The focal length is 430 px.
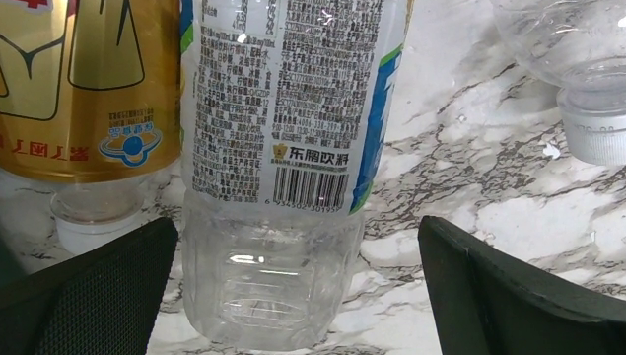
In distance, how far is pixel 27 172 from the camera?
12.4 cm

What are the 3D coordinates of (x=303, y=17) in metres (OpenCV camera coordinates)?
(-0.002, -0.040, 0.105)

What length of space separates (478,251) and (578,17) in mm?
118

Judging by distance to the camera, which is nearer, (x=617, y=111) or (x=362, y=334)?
(x=617, y=111)

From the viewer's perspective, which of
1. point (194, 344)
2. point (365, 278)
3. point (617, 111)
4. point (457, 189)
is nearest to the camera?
point (617, 111)

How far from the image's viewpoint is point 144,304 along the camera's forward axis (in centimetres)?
12.3

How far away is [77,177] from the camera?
0.126 m

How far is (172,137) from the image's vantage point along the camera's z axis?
5.53 inches

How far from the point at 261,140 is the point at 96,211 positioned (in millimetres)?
76

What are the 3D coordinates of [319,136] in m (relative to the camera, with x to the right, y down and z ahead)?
(0.002, -0.011, 0.119)

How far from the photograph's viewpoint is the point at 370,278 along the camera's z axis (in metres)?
0.224

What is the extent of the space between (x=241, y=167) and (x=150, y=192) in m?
0.096

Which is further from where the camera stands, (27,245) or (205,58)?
(27,245)

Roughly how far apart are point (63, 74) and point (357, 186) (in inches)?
3.40

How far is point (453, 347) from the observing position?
0.117 metres

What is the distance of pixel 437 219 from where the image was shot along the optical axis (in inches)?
5.52

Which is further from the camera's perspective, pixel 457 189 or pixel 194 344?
pixel 194 344

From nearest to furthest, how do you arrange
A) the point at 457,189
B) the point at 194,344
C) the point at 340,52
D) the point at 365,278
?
the point at 340,52 → the point at 457,189 → the point at 365,278 → the point at 194,344

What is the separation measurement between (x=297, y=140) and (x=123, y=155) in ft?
0.176

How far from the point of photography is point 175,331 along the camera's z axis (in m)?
0.243

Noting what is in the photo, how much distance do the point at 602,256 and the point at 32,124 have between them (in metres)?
0.255

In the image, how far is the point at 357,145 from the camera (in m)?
0.122

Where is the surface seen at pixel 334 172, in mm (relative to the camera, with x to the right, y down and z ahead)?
(6, -2, 124)
